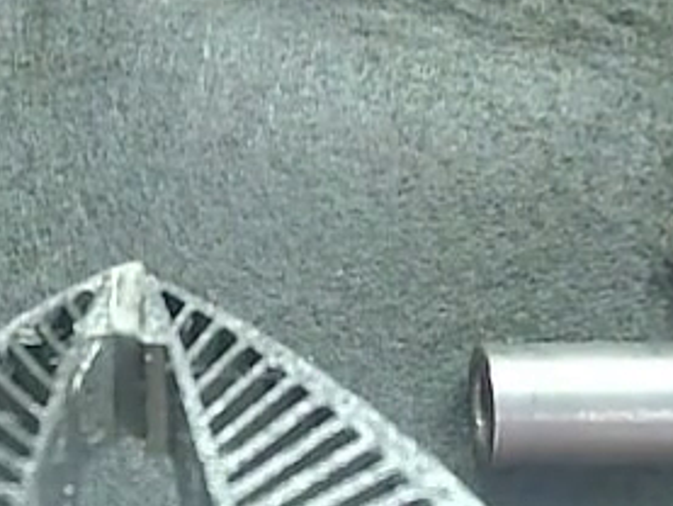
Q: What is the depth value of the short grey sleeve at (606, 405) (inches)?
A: 6.0 in.
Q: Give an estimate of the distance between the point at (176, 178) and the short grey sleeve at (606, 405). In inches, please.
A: 2.8 in.
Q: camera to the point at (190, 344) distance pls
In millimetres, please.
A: 116 mm.
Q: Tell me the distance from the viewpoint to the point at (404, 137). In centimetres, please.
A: 17.9 cm.
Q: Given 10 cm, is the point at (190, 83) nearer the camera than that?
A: No.
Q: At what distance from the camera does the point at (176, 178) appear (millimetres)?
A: 173 mm.
